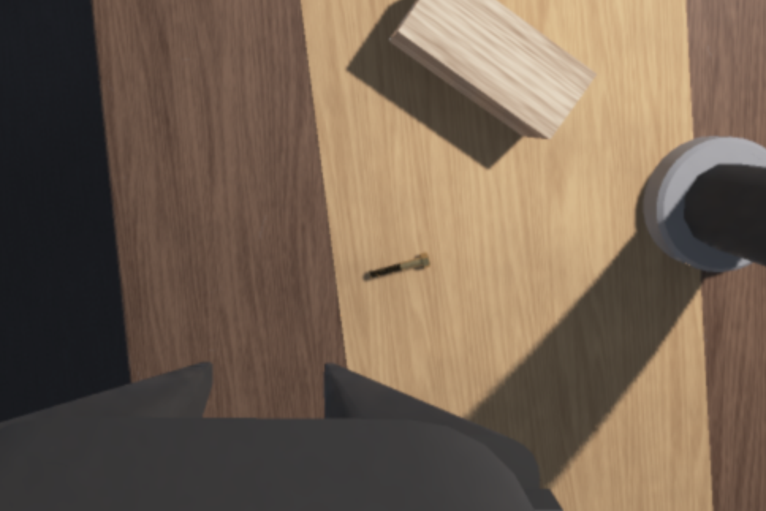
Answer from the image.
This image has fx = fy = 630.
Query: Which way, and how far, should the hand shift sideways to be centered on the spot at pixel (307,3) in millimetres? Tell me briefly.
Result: 6 mm to the right to line up with the spot at pixel (307,3).
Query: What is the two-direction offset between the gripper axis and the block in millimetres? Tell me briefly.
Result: You'd go 113 mm to the right and 95 mm up.
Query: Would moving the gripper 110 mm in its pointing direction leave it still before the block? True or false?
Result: true
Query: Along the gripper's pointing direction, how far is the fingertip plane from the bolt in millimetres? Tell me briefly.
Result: 277 mm from the fingertips.
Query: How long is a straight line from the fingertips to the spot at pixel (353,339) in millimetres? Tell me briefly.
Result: About 302 mm from the spot at pixel (353,339).
